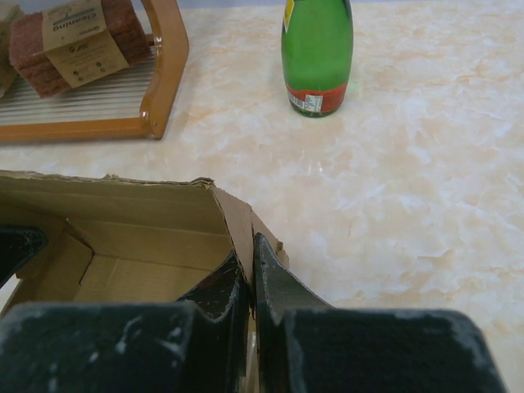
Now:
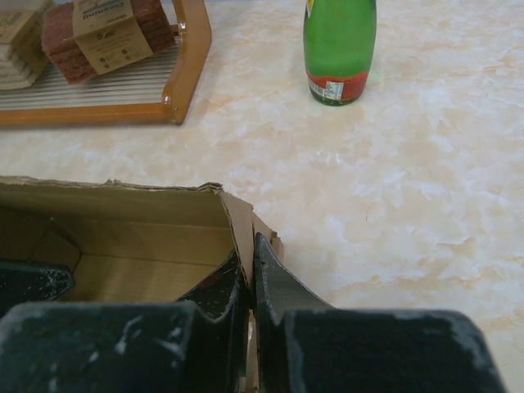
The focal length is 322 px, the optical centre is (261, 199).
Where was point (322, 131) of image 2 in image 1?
[303, 144]
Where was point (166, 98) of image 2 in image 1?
[144, 113]
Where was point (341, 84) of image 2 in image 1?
[320, 97]
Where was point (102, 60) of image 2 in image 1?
[76, 73]
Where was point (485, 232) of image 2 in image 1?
[463, 244]
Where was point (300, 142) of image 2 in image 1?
[282, 155]
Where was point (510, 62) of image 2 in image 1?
[482, 72]
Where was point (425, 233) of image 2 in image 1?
[406, 247]
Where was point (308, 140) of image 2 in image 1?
[289, 153]
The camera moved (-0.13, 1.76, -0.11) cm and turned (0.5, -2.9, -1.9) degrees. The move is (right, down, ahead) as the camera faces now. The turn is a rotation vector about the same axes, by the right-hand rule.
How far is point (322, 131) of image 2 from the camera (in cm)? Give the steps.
Match in image 1: (303, 144)
Lens distortion: small
Corrected for the turn = (303, 144) rotated by (-0.5, 2.9, 1.9) degrees = (321, 148)
Disparity in y = 148 − 131 = 17 px
Pixels from centre = 148 − 199 = -51 px
Depth = (focal length × move down − pixels from centre × move ahead) ÷ disparity = (322 × 1.76 − (-51) × (-0.11)) ÷ 17 = (566.72 − 5.61) ÷ 17 = 561.11 ÷ 17 = 33.0 cm
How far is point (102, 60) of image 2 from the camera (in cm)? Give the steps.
Match in image 1: (76, 73)
Lens distortion: small
Corrected for the turn = (76, 73) rotated by (-0.5, 2.9, 1.9) degrees = (102, 74)
Disparity in y = 74 − 60 = 14 px
Pixels from centre = 74 − 199 = -125 px
Depth = (focal length × move down − pixels from centre × move ahead) ÷ disparity = (322 × 1.76 − (-125) × (-0.11)) ÷ 14 = (566.72 − 13.75) ÷ 14 = 552.97 ÷ 14 = 39.5 cm
